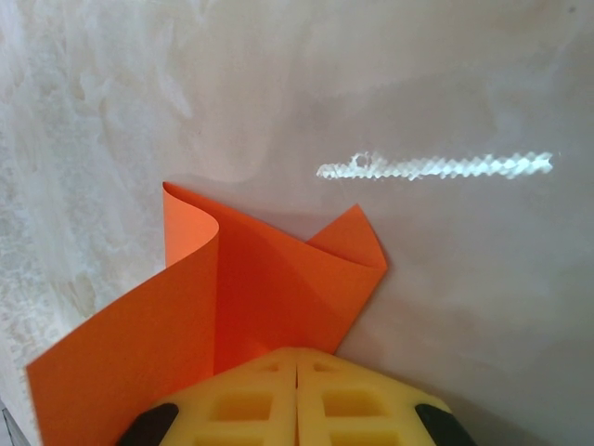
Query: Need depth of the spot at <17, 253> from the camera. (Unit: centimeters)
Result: 27.2 cm
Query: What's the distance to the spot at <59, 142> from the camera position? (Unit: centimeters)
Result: 16.6 cm
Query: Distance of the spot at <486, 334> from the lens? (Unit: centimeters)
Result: 6.2 cm
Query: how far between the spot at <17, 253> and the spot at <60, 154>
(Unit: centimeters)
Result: 15.4 cm
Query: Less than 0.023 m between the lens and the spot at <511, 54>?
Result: Nope
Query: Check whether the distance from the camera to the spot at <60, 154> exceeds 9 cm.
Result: Yep
